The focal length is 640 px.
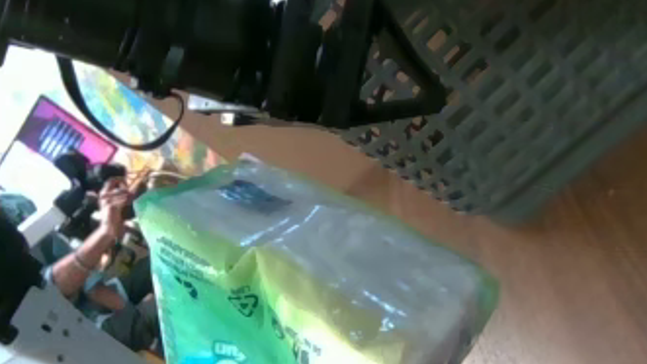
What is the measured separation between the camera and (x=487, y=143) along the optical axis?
584 millimetres

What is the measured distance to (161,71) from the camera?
0.962 ft

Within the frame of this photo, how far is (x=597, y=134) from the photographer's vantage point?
23.39 inches

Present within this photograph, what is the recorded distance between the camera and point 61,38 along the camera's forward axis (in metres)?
0.270

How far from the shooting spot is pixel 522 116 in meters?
0.570

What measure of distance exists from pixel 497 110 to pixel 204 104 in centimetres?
32.3

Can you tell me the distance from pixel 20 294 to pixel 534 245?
44.9 cm

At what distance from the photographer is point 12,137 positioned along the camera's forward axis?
8.939 ft

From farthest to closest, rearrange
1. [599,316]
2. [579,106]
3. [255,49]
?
1. [579,106]
2. [599,316]
3. [255,49]

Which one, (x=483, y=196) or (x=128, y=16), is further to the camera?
(x=483, y=196)

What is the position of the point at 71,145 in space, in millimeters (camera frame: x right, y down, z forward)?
(-1035, -145, 2691)

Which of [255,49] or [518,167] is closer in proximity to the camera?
[255,49]

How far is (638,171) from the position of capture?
558mm

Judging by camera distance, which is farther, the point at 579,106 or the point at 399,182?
the point at 399,182

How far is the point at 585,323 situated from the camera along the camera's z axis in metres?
0.502

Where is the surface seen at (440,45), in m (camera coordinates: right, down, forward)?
(0.097, -0.110, 0.521)

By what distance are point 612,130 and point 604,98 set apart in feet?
0.136

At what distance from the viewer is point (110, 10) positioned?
0.895 feet

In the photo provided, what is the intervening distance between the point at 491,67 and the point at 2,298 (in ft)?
1.343

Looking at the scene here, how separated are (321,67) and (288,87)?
0.019 metres

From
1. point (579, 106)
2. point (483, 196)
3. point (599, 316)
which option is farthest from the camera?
point (483, 196)

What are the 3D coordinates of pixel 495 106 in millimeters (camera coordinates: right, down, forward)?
(153, -66, 560)
